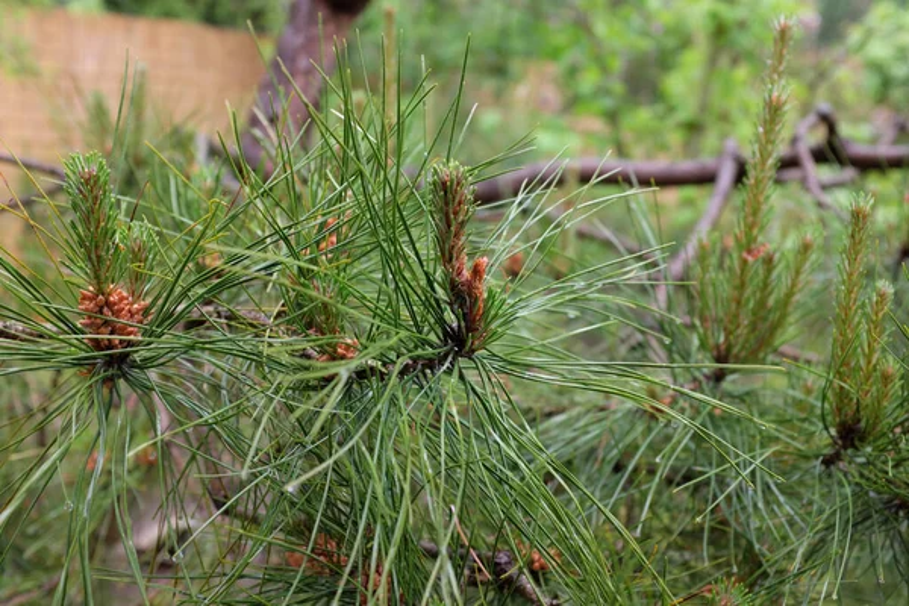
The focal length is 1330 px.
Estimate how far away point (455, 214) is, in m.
0.59
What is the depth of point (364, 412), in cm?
61.4
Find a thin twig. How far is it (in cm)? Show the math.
Pixel: (711, 209)
Endpoints: (674, 279), (737, 144)
Size in the image = sqrt((737 - 674)^2 + (279 - 144)^2) = 149 px
Actual size ≈ 12.4 cm
Depth = focal length * actual size / size in the image = 1330 * 12.4 / 149 = 110.7 cm
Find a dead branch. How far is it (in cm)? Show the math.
Pixel: (697, 167)
Endpoints: (476, 188), (906, 149)
Size in the image = sqrt((906 - 476)^2 + (188 - 149)^2) = 432 px
Actual size ≈ 39.9 cm
Depth = focal length * actual size / size in the image = 1330 * 39.9 / 432 = 122.8 cm
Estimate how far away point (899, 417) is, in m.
0.68
